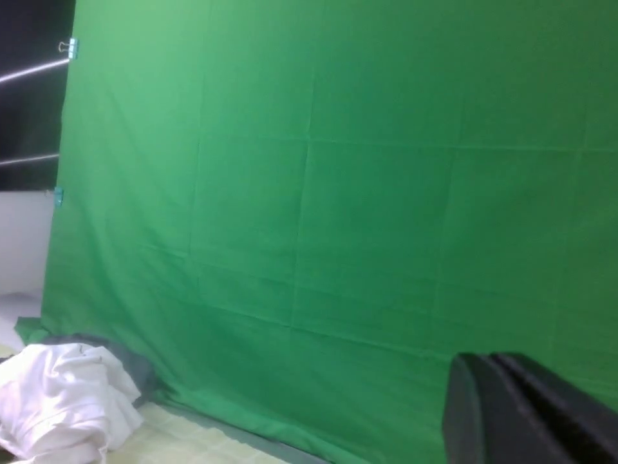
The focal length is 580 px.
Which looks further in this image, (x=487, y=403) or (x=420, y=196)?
(x=420, y=196)

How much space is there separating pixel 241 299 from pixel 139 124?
33.6 centimetres

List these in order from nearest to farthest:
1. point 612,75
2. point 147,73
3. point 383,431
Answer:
point 612,75 → point 383,431 → point 147,73

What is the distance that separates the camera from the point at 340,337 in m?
0.788

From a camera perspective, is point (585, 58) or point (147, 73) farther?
point (147, 73)

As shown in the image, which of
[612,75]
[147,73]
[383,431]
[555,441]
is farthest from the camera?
[147,73]

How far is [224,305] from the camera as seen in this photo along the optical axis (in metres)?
0.875

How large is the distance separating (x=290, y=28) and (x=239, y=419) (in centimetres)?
55.7

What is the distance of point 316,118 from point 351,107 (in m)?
0.051

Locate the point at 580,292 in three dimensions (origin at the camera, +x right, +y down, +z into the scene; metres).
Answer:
(0.295, 0.066, 0.651)

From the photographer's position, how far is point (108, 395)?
2.400 ft

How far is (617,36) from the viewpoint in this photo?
629 mm

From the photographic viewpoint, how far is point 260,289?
33.23 inches

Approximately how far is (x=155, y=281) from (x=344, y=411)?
37.0cm

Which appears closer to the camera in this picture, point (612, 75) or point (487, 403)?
point (487, 403)

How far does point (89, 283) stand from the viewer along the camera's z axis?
1.005 meters

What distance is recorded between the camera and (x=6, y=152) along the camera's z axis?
1404 millimetres

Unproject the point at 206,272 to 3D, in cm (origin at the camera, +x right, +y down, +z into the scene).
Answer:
(-15.8, 6.2, 88.9)

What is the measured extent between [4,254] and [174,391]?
0.628m

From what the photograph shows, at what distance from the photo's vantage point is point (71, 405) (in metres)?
0.679

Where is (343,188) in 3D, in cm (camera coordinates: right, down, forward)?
(4.5, -5.8, 77.6)

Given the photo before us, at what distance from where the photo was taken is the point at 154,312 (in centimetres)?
94.0

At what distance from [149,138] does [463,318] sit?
0.557 meters
